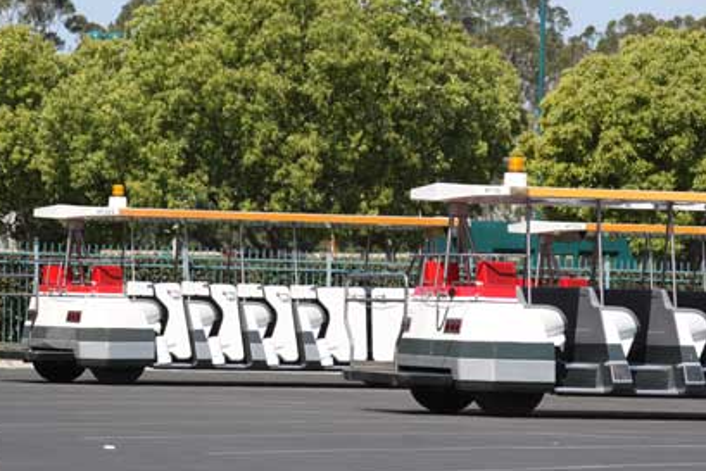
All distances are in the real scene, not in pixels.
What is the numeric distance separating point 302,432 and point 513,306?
385 centimetres

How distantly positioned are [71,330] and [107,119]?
28468 mm

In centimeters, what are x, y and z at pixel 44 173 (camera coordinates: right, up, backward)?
(-808, 163, -5977)

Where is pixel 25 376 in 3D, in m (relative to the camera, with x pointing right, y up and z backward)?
(-4.42, -1.91, -30.82)

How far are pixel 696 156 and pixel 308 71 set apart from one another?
33.9 feet

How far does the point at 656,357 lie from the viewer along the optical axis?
23.6 meters

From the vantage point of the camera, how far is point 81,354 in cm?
2806

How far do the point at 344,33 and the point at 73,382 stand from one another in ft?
74.0

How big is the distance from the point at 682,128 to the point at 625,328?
3284 cm

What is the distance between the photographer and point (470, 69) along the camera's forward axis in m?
55.5

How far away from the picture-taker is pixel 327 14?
51165 mm

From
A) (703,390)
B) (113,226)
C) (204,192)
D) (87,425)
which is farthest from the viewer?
(204,192)

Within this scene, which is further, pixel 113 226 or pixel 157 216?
pixel 113 226

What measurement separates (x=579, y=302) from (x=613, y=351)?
0.67 meters

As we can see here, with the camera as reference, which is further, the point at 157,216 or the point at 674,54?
the point at 674,54

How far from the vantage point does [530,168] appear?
5797 cm

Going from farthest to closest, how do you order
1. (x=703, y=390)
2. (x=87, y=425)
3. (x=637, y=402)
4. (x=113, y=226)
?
(x=113, y=226)
(x=637, y=402)
(x=703, y=390)
(x=87, y=425)

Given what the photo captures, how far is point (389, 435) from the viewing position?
19366 mm

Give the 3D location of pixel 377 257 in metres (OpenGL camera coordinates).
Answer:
(0.44, -0.41, -41.17)

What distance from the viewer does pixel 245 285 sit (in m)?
30.2

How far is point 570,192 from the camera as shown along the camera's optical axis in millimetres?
23052

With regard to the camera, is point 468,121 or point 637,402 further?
point 468,121

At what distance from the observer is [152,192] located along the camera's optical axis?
5177cm
